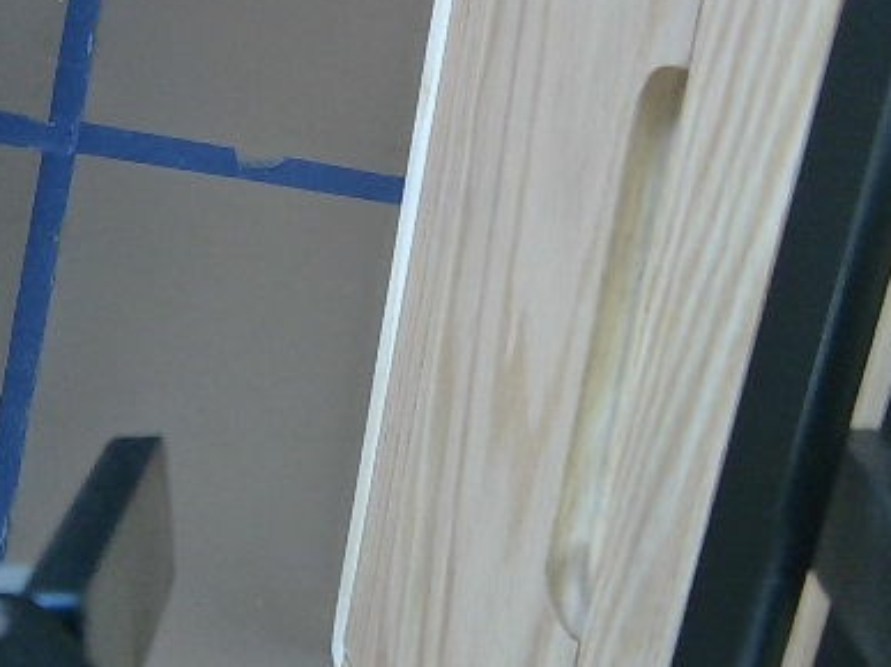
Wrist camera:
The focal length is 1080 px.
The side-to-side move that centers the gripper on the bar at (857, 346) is 3.9 centimetres right.
